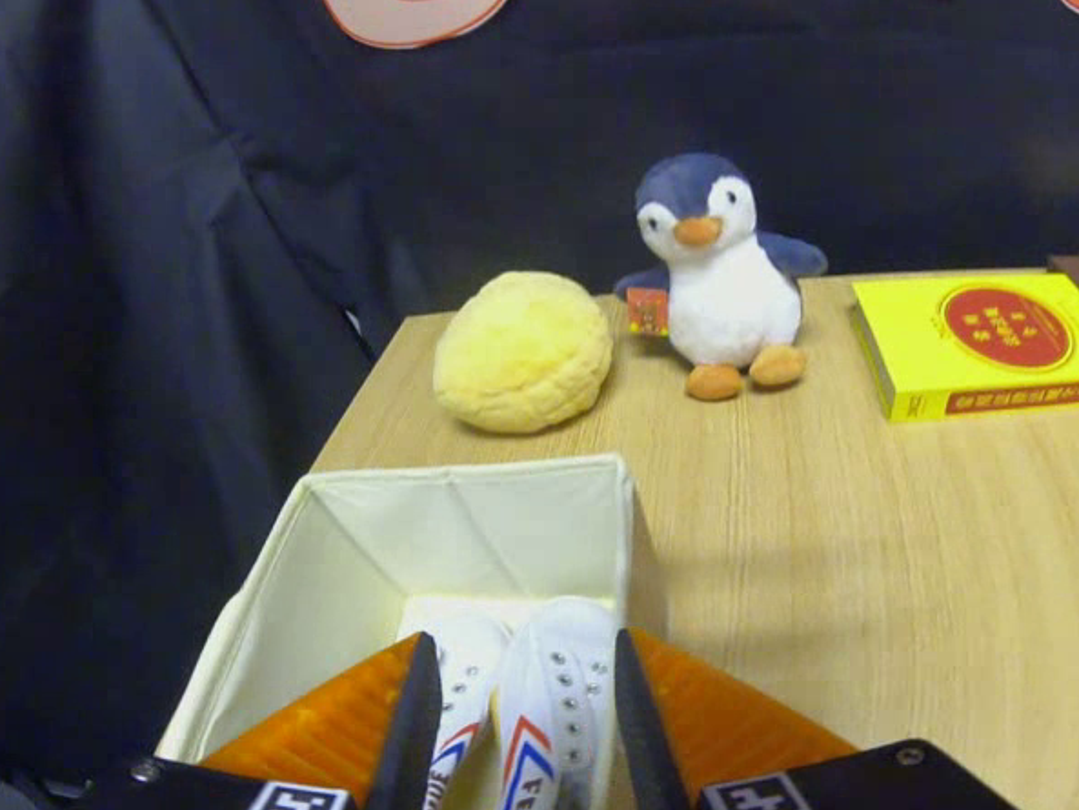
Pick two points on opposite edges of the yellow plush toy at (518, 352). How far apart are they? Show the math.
Actual span ≈ 15.5 cm
Edge pixels: (435, 352), (612, 352)
Span in pixels = 612 - 435 = 177 px
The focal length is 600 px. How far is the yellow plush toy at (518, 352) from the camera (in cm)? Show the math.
Distance from the camera = focal length * actual span / span in pixels = 600 * 15.5 / 177 = 52.5 cm
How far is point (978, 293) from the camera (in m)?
0.46
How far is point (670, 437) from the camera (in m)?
0.49
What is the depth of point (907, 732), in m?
0.24
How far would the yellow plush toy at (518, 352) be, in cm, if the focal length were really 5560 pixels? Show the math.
Distance from the camera = focal length * actual span / span in pixels = 5560 * 15.5 / 177 = 486.9 cm
